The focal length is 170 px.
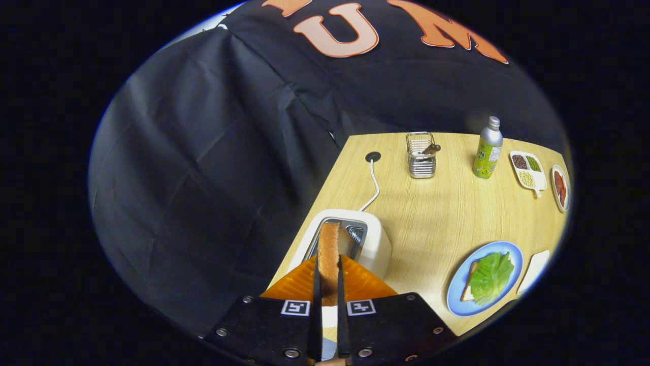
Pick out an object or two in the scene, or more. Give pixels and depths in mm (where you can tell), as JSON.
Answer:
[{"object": "silver bottle", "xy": [487, 148]}, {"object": "leafy greens", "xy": [491, 277]}, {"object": "black grommet", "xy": [372, 156], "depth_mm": 559}, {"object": "blue plate", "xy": [460, 284]}, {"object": "white toaster", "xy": [373, 239], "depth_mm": 213}, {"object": "wire holder", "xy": [422, 155]}]

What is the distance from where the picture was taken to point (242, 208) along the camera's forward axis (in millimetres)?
651

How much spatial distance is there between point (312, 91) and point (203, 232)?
0.908m

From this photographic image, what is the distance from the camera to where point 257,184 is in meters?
0.699

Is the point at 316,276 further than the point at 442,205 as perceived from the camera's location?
No

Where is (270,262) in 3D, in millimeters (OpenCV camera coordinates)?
(-302, 423, 733)

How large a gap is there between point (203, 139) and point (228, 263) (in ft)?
1.982

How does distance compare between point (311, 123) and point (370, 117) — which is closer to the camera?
point (370, 117)

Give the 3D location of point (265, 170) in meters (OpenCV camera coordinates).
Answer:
(-0.296, -0.101, 0.720)

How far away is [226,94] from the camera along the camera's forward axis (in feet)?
1.647

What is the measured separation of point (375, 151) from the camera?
57.1cm

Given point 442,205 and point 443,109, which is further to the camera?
point 443,109

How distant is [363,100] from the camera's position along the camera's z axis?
2.213 feet

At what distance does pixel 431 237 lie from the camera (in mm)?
309

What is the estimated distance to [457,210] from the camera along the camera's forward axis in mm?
311

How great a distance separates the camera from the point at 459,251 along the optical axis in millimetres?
251

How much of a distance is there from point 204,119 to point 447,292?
97.3 cm

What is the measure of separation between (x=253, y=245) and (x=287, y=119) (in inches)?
28.15
